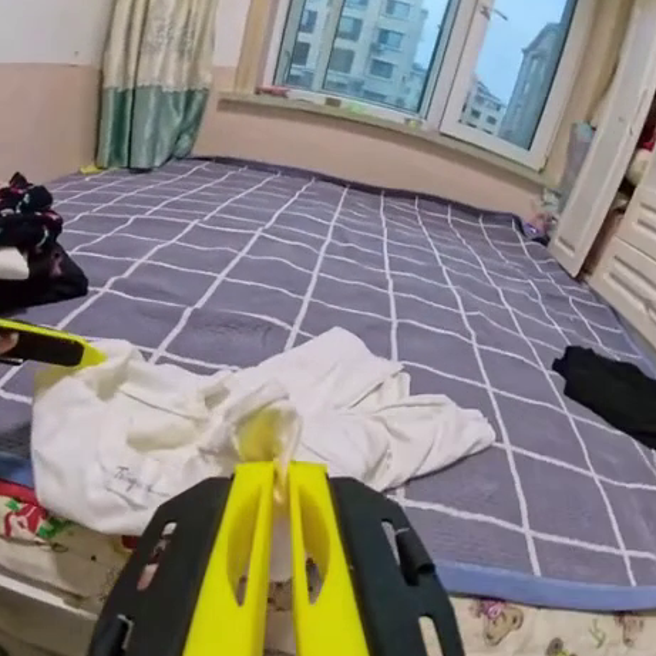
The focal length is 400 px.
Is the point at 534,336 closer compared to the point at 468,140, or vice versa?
the point at 534,336

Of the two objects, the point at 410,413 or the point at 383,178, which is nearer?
the point at 410,413

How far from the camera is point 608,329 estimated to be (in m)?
1.92

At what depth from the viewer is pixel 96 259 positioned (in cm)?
128.2

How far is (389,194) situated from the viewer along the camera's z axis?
10.449 feet

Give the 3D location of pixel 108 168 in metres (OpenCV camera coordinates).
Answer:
(-1.614, -1.348, 2.832)

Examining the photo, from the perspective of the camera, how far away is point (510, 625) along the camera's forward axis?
0.48m

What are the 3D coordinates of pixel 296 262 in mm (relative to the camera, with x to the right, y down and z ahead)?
(-115, -252, 1553)

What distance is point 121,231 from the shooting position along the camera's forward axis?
1572 millimetres

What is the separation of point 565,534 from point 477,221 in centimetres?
286.1

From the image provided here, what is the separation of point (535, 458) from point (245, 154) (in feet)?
10.24

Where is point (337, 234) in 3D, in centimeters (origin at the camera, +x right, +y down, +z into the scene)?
(5.1, -47.0, 203.3)

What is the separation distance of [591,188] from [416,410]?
2.55 metres

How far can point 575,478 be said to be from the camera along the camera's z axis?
83.4 centimetres

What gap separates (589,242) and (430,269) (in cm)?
133.6

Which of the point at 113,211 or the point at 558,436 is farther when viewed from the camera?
the point at 113,211

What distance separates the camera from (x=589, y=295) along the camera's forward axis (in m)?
2.25

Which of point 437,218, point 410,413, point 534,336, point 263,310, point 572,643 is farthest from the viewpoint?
point 437,218

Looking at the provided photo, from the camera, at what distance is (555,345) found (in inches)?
60.05

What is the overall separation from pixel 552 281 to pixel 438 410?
1979 mm

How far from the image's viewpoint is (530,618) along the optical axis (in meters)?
0.50

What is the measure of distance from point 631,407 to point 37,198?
1.97 m

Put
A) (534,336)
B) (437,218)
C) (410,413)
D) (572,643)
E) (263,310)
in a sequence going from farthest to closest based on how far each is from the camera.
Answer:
(437,218) > (534,336) > (263,310) > (410,413) > (572,643)
